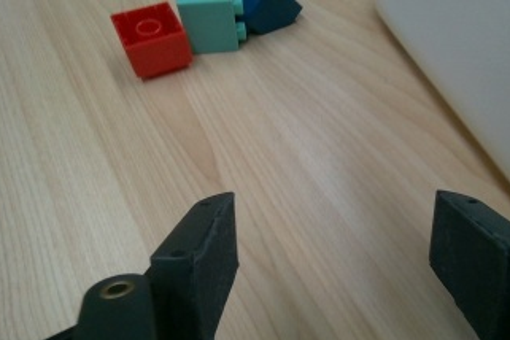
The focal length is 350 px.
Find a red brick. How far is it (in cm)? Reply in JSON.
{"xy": [151, 38], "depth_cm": 17.9}
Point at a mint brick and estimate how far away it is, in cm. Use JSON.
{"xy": [210, 24], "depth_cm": 18.8}
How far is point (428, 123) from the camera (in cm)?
18.2
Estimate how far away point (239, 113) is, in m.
0.179
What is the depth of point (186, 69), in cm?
19.5
